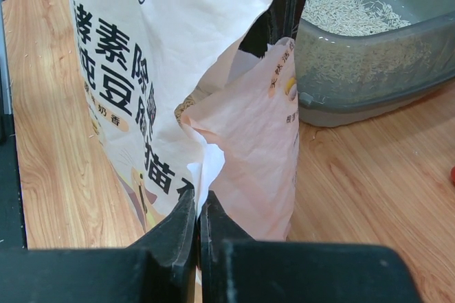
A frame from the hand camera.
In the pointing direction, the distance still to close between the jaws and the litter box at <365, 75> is 15.2 cm.
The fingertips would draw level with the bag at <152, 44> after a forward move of 3.5 cm.
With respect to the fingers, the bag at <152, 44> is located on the left.
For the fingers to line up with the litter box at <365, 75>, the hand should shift 15.9 cm to the right.
